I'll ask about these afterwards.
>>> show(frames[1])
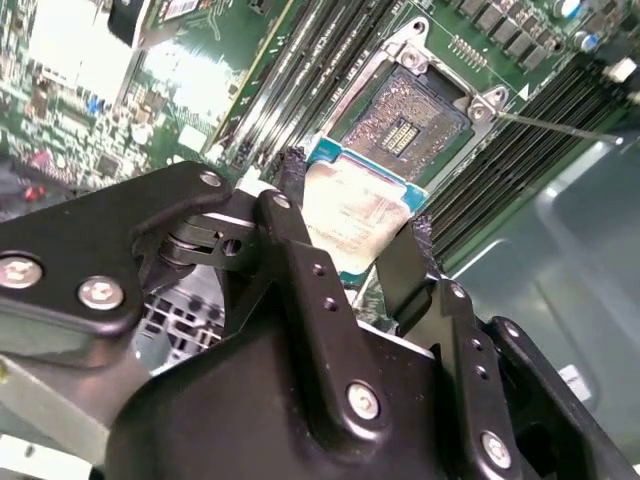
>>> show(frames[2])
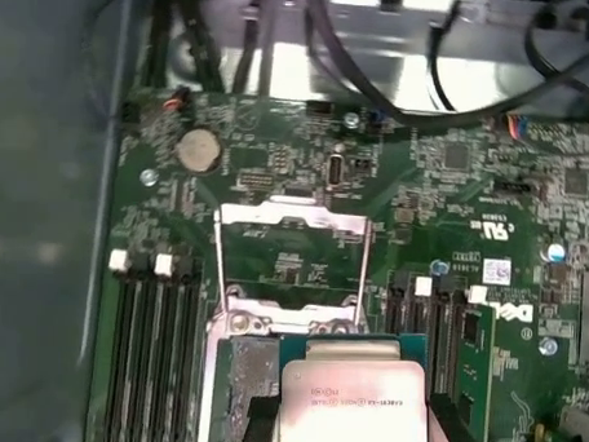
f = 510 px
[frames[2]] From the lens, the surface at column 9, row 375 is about 18.7 cm away.
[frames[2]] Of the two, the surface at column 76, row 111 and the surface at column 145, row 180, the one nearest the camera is the surface at column 76, row 111.
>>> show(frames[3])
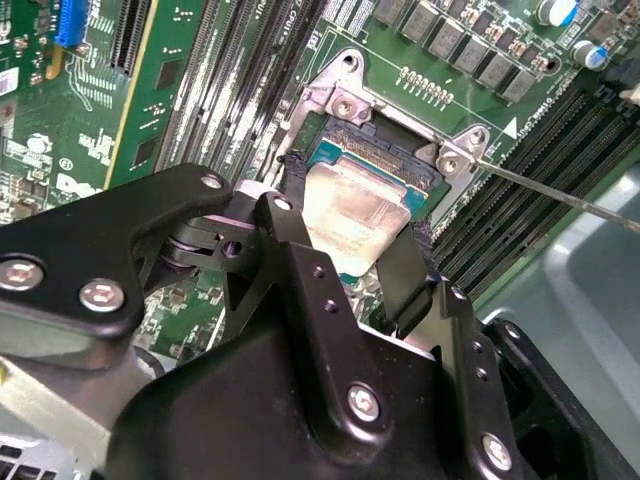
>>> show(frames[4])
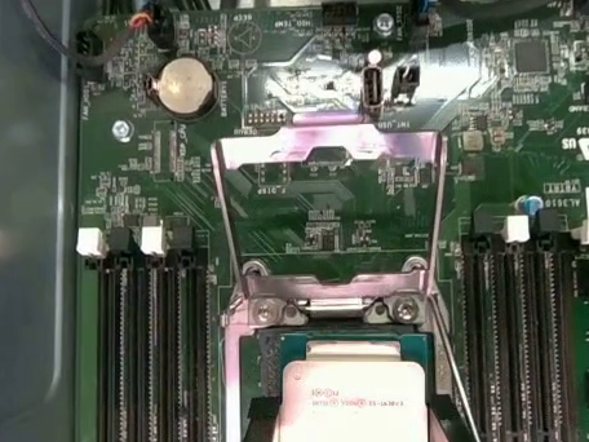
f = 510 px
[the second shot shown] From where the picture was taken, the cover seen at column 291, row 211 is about 24.5 cm away.
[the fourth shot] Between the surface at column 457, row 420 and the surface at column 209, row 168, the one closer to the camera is the surface at column 457, row 420.
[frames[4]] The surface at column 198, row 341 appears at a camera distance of 17.7 cm.
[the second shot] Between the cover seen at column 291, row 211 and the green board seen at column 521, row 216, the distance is 10.9 cm.
